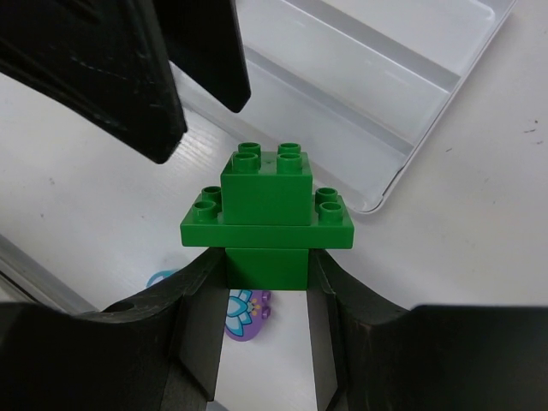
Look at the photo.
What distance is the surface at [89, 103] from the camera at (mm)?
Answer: Around 86 mm.
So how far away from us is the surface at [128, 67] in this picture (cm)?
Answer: Depth: 8.1 cm.
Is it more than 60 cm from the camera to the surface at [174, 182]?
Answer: No
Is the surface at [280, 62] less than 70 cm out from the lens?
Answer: Yes
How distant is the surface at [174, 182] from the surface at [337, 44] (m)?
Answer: The distance is about 0.232 m.
